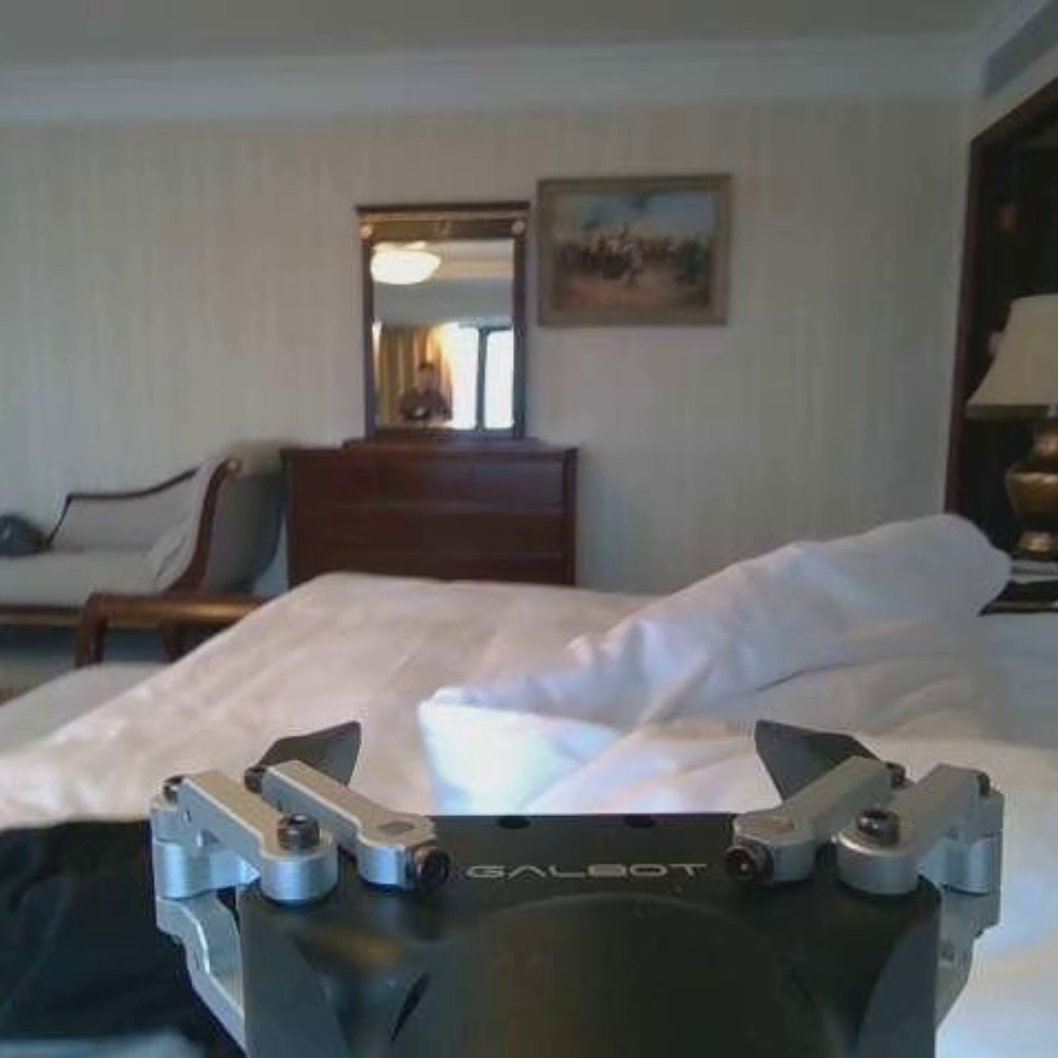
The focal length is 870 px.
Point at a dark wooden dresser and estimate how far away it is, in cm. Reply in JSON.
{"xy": [404, 508], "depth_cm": 323.4}
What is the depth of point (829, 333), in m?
3.427
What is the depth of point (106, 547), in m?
3.686
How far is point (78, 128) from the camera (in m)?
3.562
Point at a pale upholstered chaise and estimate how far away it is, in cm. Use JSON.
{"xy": [197, 530], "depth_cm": 305.8}
